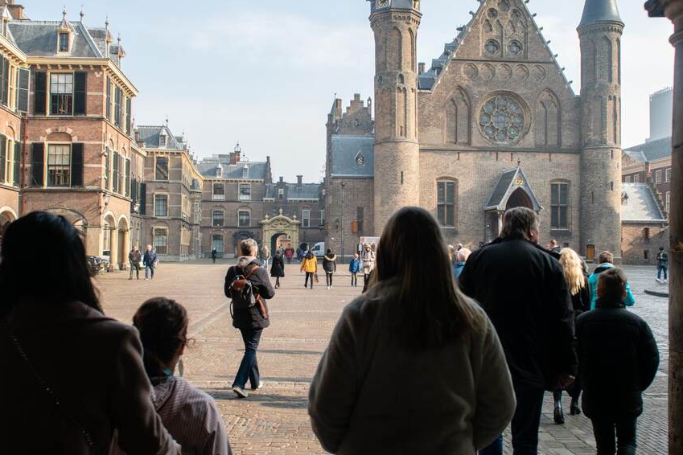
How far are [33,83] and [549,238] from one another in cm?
3052

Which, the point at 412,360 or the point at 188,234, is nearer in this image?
the point at 412,360

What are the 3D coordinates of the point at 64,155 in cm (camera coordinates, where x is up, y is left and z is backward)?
(363, 1398, -3334)

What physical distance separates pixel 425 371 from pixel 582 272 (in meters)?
4.95

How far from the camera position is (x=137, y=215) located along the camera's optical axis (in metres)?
52.9

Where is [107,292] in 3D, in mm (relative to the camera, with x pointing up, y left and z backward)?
(-2095, 7573, -21312)

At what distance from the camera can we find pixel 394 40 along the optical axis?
39148 millimetres

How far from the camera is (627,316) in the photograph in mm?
4409

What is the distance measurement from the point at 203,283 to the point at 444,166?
19.3 m

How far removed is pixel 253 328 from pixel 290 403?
3.02 feet

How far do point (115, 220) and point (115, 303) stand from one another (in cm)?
2074

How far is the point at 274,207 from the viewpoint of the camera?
77.4 m

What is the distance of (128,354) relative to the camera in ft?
6.09

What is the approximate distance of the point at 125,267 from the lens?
40.6 m

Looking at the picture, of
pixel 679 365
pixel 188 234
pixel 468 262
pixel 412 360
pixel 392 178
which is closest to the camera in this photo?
pixel 412 360

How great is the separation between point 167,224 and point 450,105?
110 ft

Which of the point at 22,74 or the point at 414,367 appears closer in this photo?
the point at 414,367

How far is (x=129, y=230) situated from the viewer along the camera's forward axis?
39.7 metres

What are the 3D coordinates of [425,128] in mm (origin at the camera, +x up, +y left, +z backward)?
(6063, -5100, -40704)

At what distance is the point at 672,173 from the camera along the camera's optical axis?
12.0 feet

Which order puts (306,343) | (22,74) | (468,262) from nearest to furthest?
(468,262)
(306,343)
(22,74)

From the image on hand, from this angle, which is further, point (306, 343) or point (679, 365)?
point (306, 343)

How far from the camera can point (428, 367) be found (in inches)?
89.1
